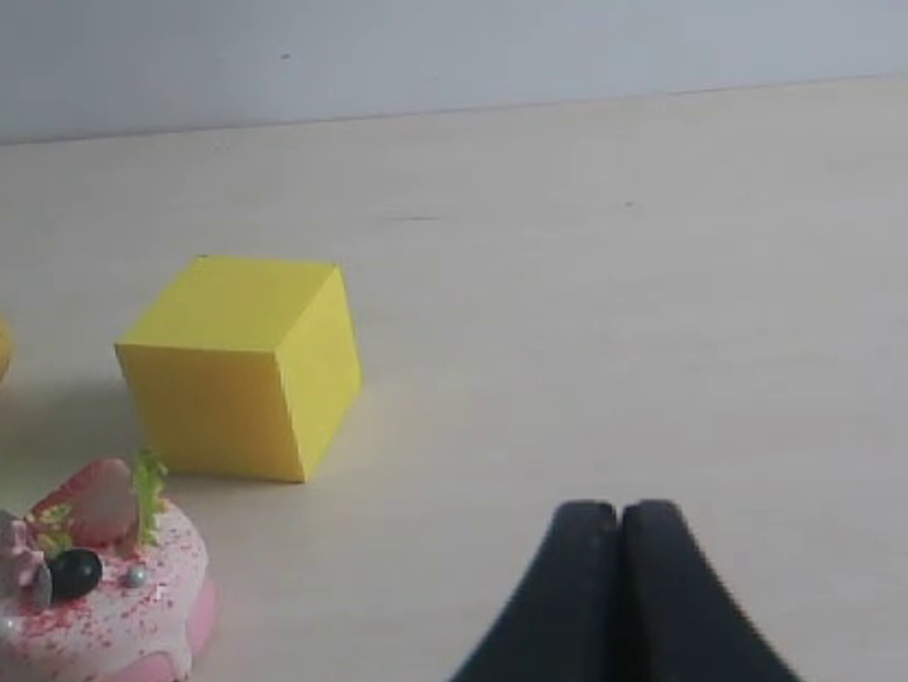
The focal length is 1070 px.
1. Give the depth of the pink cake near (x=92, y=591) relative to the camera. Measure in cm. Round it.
30 cm
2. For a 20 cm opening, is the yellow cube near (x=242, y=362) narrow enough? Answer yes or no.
Yes
